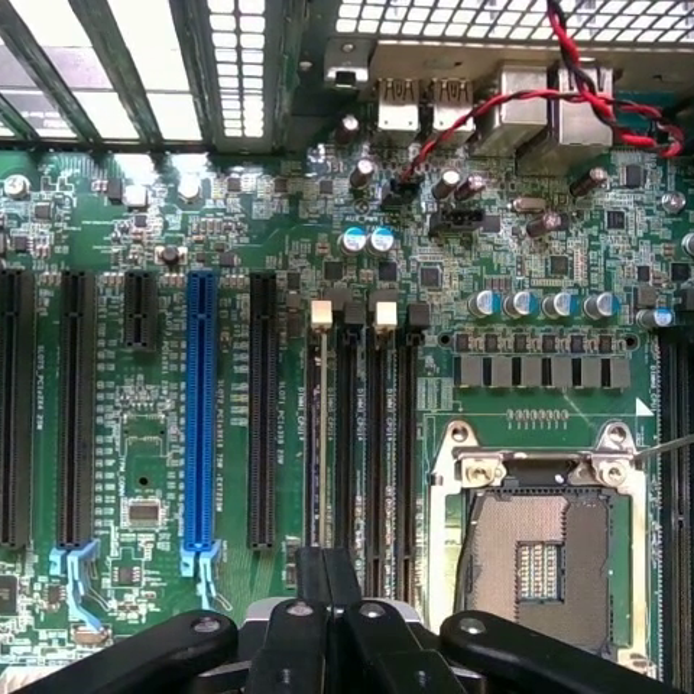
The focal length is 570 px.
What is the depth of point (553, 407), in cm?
19.7
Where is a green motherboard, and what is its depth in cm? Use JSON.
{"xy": [152, 477], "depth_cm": 19.2}
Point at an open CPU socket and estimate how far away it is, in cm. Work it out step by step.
Pixel: (535, 542)
Edges: (428, 547), (647, 547)
Apparent size = 647 - 428 = 219 px
Real size ≈ 7.8 cm
Distance from the camera = focal length * real size / apparent size = 570 * 7.8 / 219 = 20.3 cm
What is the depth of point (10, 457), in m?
0.18
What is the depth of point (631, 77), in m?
0.18
